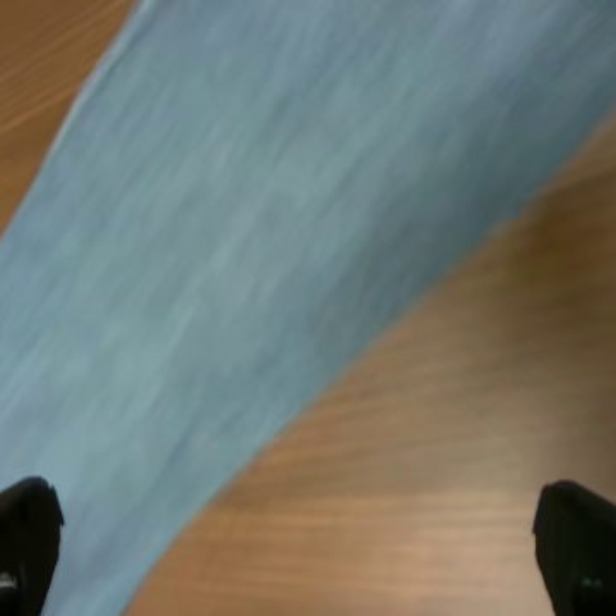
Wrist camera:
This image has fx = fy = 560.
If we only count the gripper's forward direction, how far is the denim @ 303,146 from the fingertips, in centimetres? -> ~15.7 centimetres.
